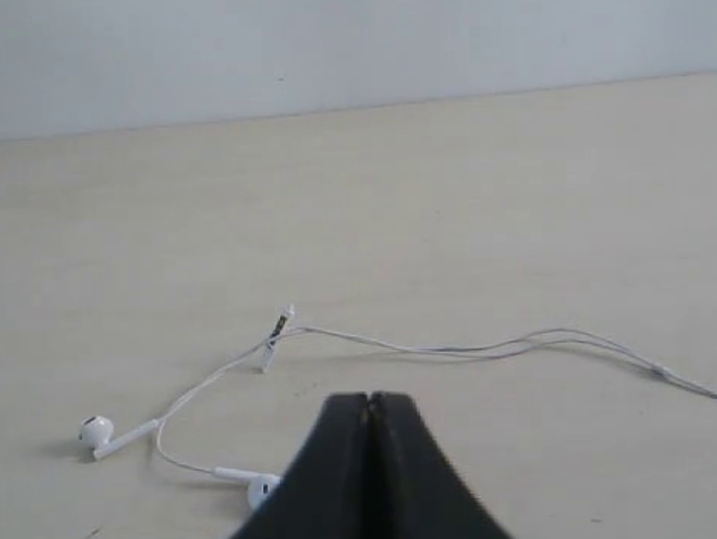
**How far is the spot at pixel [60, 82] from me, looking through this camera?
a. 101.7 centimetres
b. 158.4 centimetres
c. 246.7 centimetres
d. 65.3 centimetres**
d. 65.3 centimetres

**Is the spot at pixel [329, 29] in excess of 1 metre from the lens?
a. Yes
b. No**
b. No

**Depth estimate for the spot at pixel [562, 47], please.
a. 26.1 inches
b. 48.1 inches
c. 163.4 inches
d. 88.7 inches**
a. 26.1 inches

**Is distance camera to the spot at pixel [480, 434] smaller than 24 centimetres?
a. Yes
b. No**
b. No

